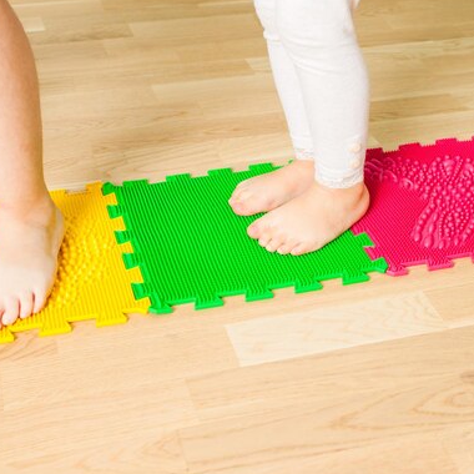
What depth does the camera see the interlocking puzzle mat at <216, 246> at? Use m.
Depth: 1.3 meters.
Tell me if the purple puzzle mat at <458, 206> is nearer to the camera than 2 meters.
Yes.
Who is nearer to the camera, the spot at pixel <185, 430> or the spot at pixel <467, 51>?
The nearer one is the spot at pixel <185, 430>.
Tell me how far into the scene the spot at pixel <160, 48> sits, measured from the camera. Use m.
Close to 1.7 meters.
